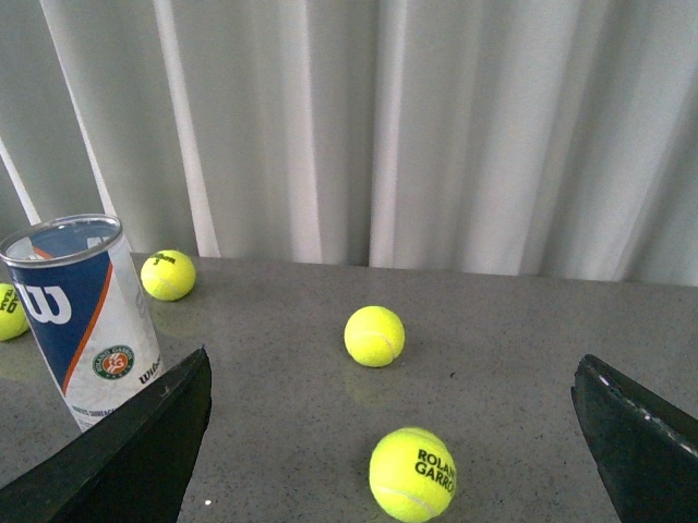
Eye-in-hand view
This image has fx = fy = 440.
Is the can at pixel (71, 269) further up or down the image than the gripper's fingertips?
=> up
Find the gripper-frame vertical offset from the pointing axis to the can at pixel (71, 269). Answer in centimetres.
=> down by 6.8
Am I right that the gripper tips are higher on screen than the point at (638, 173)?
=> no
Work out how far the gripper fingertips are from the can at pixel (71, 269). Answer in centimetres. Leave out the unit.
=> 25.2
